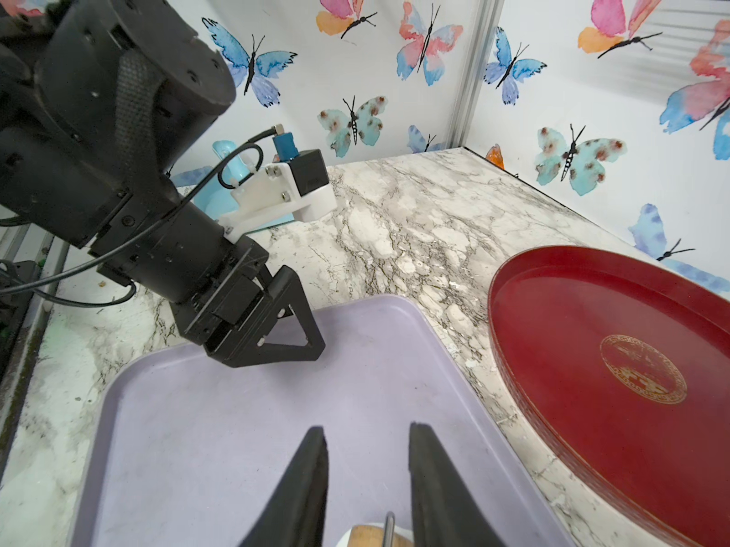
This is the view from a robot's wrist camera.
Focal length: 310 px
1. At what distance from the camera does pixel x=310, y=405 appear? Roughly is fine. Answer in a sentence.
The distance between the lens and pixel x=310, y=405 is 24 centimeters.
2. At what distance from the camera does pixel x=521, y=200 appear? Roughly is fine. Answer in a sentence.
The distance between the lens and pixel x=521, y=200 is 54 centimeters.
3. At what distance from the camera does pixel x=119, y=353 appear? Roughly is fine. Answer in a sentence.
The distance between the lens and pixel x=119, y=353 is 26 centimeters.
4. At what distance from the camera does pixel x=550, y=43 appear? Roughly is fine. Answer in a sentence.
The distance between the lens and pixel x=550, y=43 is 53 centimeters.
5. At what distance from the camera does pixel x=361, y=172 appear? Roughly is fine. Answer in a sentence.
The distance between the lens and pixel x=361, y=172 is 57 centimeters.
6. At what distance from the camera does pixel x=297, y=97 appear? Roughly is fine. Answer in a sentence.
The distance between the lens and pixel x=297, y=97 is 55 centimeters.
